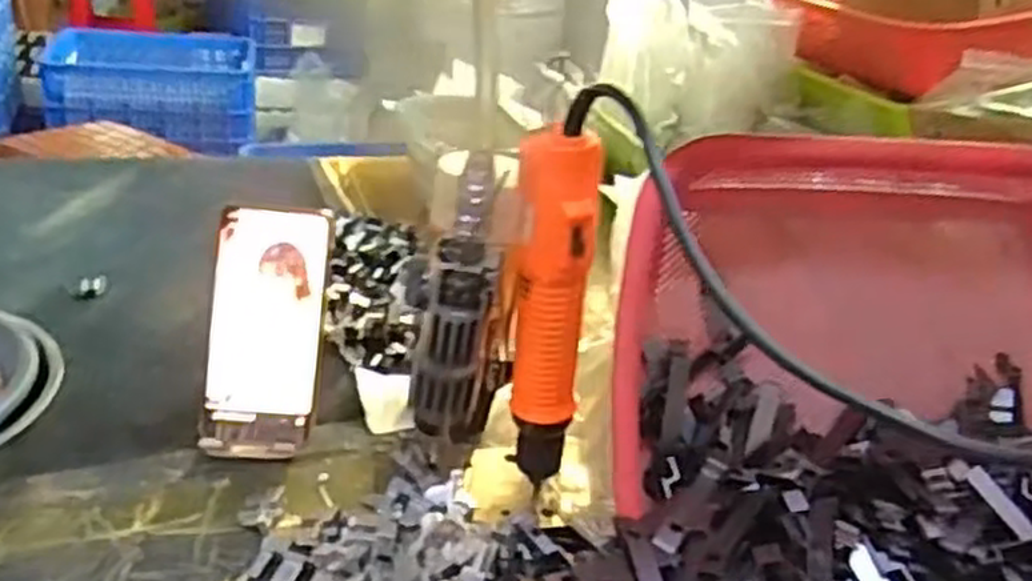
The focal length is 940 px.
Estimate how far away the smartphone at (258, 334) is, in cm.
65.3
